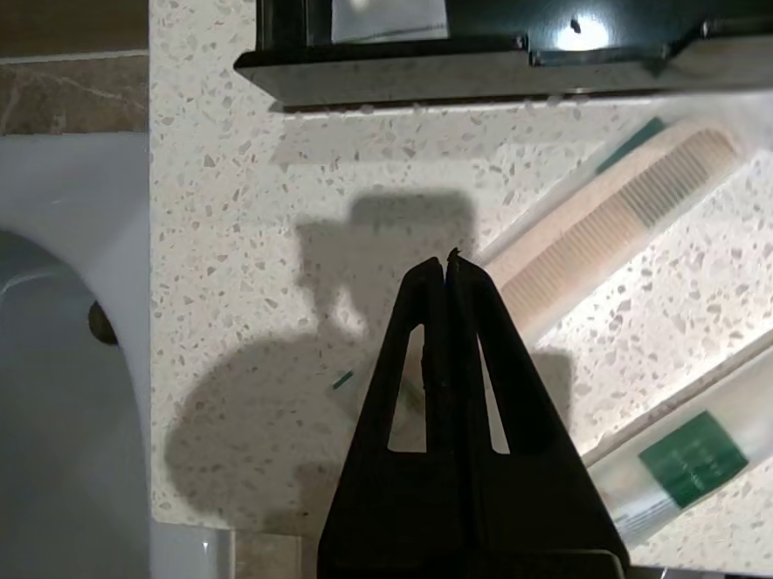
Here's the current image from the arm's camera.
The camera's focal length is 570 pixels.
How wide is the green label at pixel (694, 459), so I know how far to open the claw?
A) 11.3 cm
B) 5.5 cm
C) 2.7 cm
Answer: C) 2.7 cm
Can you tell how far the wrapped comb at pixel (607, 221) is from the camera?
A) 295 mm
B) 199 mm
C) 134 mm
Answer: B) 199 mm
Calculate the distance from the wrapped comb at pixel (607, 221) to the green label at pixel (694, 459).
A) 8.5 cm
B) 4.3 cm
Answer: A) 8.5 cm
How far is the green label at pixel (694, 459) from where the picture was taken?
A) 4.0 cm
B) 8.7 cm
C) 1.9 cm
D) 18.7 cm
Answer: D) 18.7 cm
